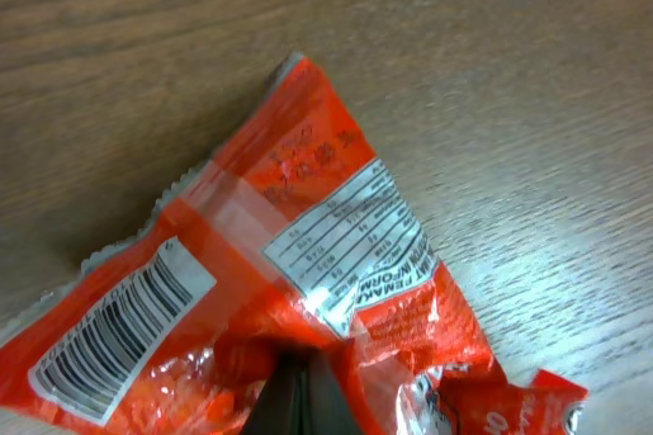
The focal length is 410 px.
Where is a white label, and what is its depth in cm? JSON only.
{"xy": [353, 255], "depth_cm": 9.6}
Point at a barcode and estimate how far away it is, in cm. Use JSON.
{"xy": [83, 376], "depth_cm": 9.0}
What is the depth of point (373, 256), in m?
0.097
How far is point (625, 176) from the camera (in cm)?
14.4
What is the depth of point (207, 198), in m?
0.097
